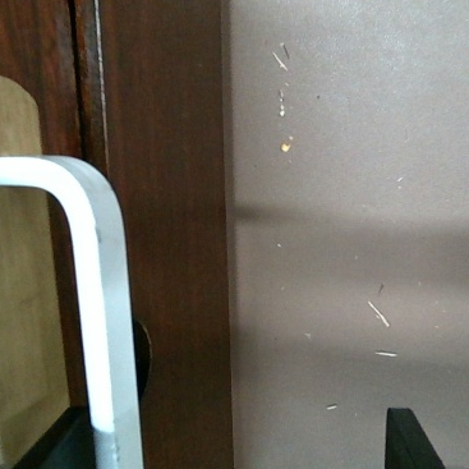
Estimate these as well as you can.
My fingers vs the white handle: how far apart, left to right, in centimetres? Answer: Left: 3.5 cm.
Up-down offset from the TCP line to the white handle, per the wrist camera, in centimetres? Answer: Up: 7.5 cm.
Work out how far the white handle is from the camera's viewpoint. Use centimetres. Answer: 12.1 cm.
